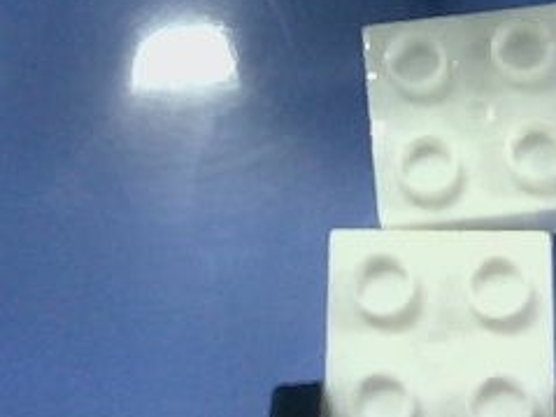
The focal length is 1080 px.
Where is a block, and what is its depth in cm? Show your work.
Pixel: (438, 376)
Opposite edges: (326, 350), (552, 350)
Apparent size = 552 - 326 = 226 px
Physical size ≈ 3.1 cm
Depth = focal length * physical size / apparent size = 1080 * 3.1 / 226 = 14.8 cm
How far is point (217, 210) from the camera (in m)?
0.178
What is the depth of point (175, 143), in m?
0.183
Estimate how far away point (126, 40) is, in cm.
19.1
